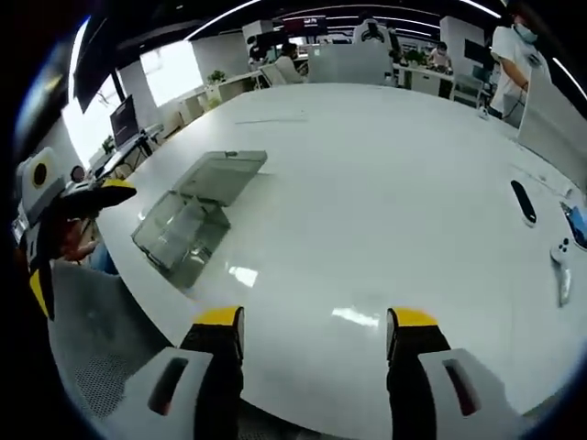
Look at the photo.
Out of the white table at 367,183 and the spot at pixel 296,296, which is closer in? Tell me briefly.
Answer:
the spot at pixel 296,296
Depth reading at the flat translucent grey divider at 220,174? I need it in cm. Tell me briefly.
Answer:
Roughly 30.4 cm.
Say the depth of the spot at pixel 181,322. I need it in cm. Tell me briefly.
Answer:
Around 17.8 cm.
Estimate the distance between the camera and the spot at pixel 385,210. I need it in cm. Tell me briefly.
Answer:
The camera is 24.6 cm from the spot at pixel 385,210.
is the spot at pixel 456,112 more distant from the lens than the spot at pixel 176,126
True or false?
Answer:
False
